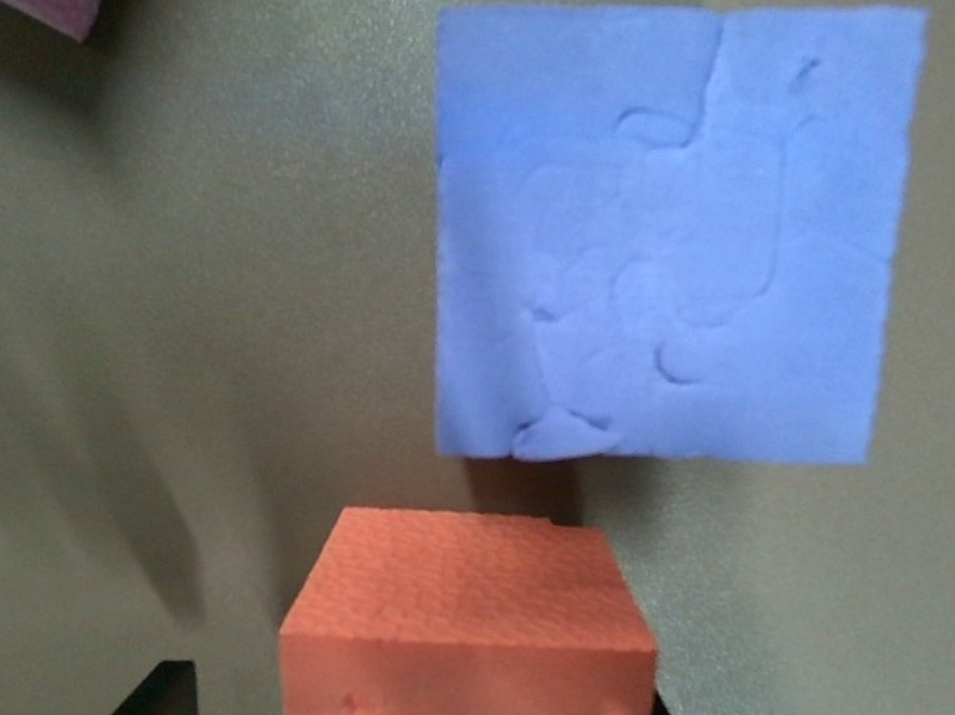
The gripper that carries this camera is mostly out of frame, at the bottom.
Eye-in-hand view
<question>Measure the gap from the fingertips to the orange block near (468, 685). Round it.</question>
<answer>6 cm.</answer>
